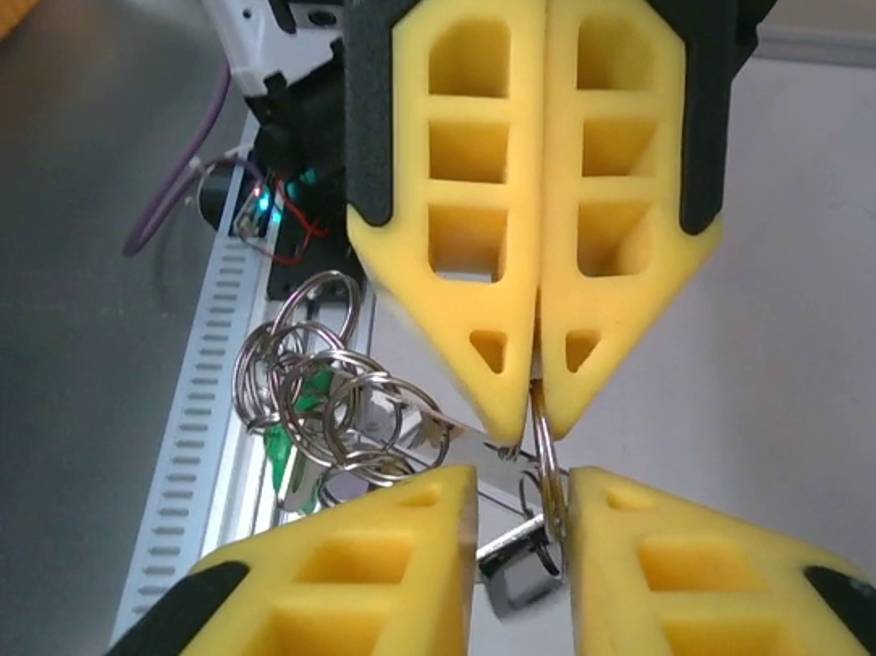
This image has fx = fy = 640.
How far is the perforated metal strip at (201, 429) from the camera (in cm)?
43.4
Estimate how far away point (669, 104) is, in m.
0.086
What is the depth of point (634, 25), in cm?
8.4
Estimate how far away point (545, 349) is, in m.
0.087
